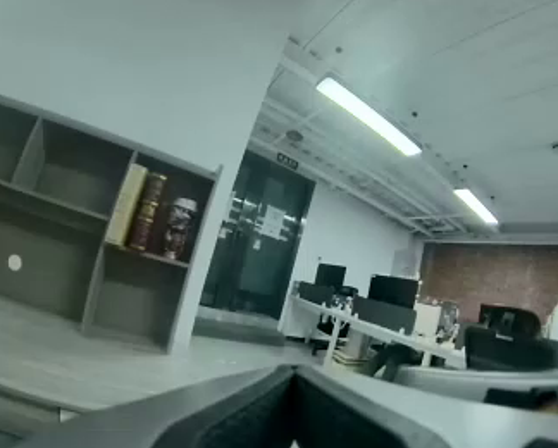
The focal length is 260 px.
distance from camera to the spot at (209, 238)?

0.899 m

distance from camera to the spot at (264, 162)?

3.807 m

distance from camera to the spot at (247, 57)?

0.996 m

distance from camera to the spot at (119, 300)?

0.748 m

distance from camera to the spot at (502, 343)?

1.030 m

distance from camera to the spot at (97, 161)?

0.735 m

